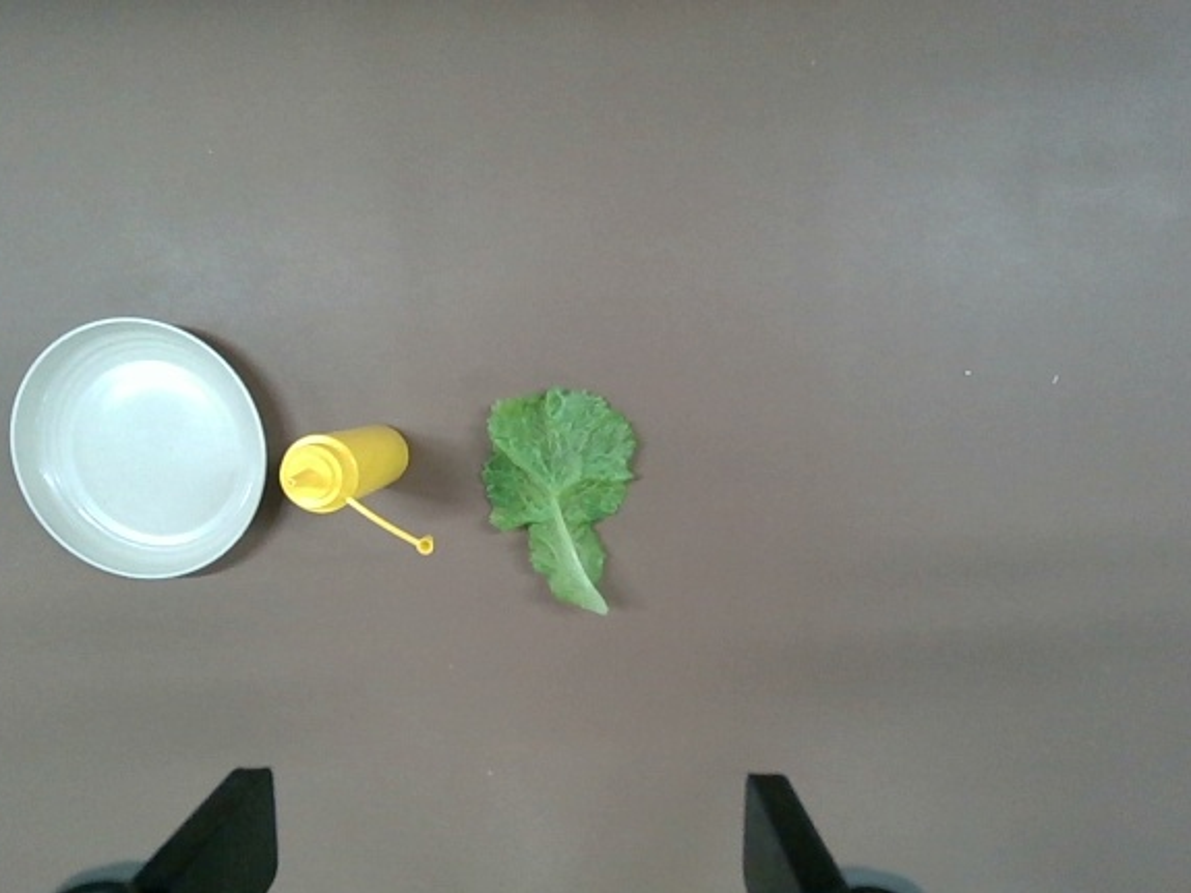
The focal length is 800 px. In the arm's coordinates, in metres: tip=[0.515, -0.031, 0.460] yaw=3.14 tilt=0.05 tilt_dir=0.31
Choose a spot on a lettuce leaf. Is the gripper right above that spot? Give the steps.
Lettuce leaf: pixel (558, 475)
Going straight down, the gripper lands at: (580, 501)
Gap right in the picture ≈ -0.015 m
Gap up in the picture ≈ 0.020 m
Picture right, in the arm's axes = (cos(yaw), sin(yaw)) = (cos(3.14), sin(3.14)) = (-1.000, 0.002)
Picture up, in the arm's axes = (-sin(yaw), cos(yaw)) = (-0.002, -1.000)
Move = gap right * picture right + gap up * picture up = -0.015 * (-1.000, 0.002) + 0.020 * (-0.002, -1.000) = (0.015, -0.020) m
New position = tip + move = (0.515, -0.031) + (0.015, -0.020) = (0.530, -0.051) m
Distance to move = sqrt(0.015^2 + (-0.020)^2) = 0.025 m
Lined up (within 0.02 m)? 0.025 >= 0.02, so no
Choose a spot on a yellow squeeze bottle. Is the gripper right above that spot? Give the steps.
Yellow squeeze bottle: pixel (332, 467)
Going straight down, the gripper lands at: (580, 501)
Gap right in the picture ≈ -0.142 m
Gap up in the picture ≈ 0.040 m
Picture right, in the arm's axes = (cos(yaw), sin(yaw)) = (cos(3.14), sin(3.14)) = (-1.000, 0.002)
Picture up, in the arm's axes = (-sin(yaw), cos(yaw)) = (-0.002, -1.000)
Move = gap right * picture right + gap up * picture up = -0.142 * (-1.000, 0.002) + 0.040 * (-0.002, -1.000) = (0.142, -0.040) m
New position = tip + move = (0.515, -0.031) + (0.142, -0.040) = (0.657, -0.071) m
Distance to move = sqrt(0.142^2 + (-0.040)^2) = 0.148 m
Lined up (within 0.02 m)? 0.148 >= 0.02, so no
